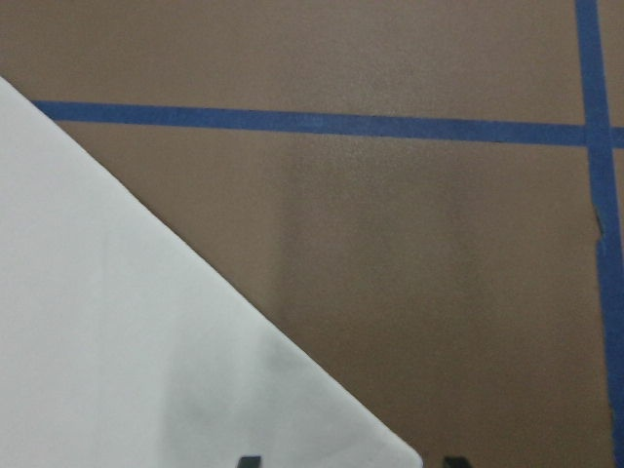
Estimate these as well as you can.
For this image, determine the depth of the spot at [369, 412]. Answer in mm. ~160 millimeters.
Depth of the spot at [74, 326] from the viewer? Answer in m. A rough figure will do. ~0.18 meters.
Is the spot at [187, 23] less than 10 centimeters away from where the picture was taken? Nope.
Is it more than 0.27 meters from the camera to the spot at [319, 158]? Nope.
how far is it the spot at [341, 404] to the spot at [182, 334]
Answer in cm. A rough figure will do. ~7 centimeters.
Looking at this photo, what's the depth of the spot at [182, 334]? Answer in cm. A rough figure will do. ~17 centimeters.
